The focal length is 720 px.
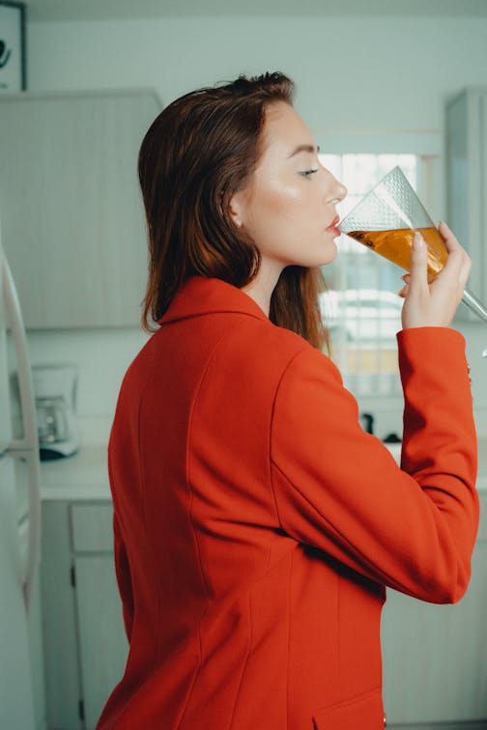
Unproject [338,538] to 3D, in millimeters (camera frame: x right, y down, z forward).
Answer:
(96, 175, 725)

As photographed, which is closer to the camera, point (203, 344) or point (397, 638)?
point (203, 344)

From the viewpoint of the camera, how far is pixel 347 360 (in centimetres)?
290

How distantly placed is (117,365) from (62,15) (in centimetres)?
128

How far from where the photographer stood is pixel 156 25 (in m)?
2.72

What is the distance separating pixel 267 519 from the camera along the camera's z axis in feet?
2.42

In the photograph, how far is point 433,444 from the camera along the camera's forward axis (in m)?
0.78

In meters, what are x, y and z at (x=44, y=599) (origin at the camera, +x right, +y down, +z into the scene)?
(-0.61, 0.73, 2.25)

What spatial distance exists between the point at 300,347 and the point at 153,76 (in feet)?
7.53

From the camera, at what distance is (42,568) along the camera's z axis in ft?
7.35

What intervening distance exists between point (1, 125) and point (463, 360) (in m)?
2.08

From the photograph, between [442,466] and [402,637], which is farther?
[402,637]

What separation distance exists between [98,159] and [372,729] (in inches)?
80.2

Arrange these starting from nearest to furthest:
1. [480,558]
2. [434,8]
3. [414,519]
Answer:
[414,519], [480,558], [434,8]

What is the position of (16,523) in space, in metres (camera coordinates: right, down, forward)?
(-0.46, 0.32, 1.47)

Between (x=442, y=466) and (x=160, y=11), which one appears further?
(x=160, y=11)

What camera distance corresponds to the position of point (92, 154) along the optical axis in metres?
2.42

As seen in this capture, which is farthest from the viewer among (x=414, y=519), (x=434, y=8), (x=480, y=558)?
(x=434, y=8)

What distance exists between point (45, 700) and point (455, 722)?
4.32 ft

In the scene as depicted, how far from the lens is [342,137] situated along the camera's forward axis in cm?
275

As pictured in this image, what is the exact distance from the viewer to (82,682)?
7.44 feet

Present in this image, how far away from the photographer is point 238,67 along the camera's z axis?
8.95 ft

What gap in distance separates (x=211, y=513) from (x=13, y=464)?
875mm
